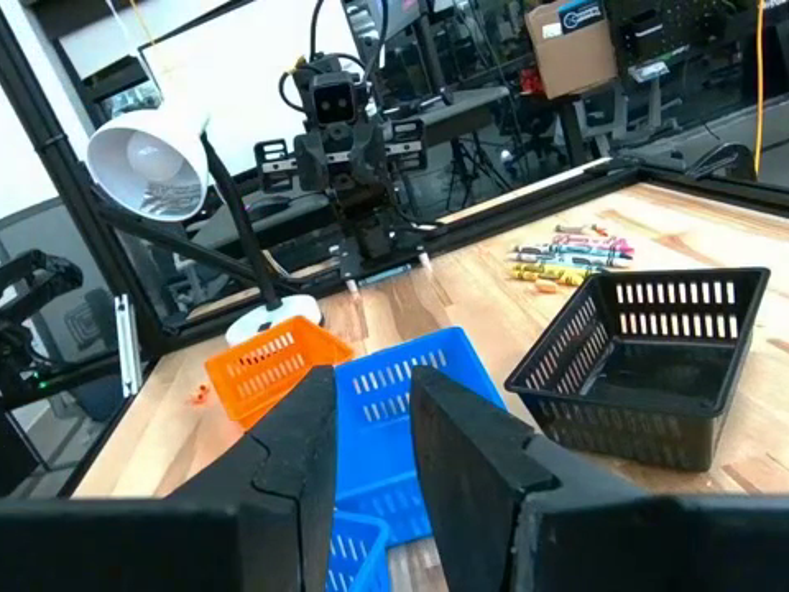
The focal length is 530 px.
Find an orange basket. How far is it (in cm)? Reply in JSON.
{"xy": [258, 370], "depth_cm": 55.9}
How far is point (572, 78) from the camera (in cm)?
217.9
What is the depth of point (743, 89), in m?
3.30
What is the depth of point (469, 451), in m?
0.07
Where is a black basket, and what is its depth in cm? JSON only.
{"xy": [623, 379], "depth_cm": 37.2}
